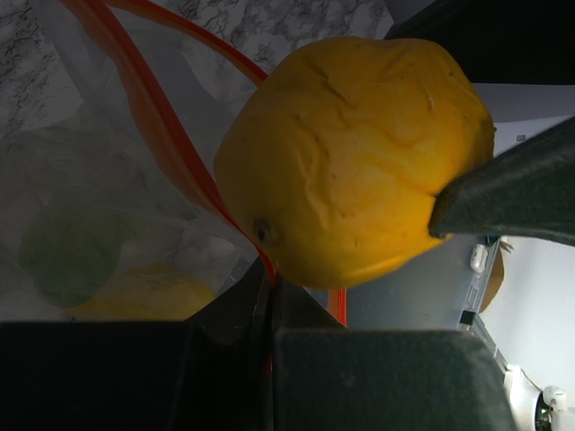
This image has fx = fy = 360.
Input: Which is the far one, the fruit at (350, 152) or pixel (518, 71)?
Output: Pixel (518, 71)
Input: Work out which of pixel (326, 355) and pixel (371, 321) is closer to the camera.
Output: Pixel (326, 355)
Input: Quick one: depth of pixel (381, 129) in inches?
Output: 2.8 inches
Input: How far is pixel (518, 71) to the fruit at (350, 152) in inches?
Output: 3.8 inches
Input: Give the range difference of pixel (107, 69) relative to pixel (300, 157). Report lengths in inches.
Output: 9.0 inches
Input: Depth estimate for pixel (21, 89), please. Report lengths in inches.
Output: 10.4 inches
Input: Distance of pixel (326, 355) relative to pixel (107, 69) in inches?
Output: 13.1 inches
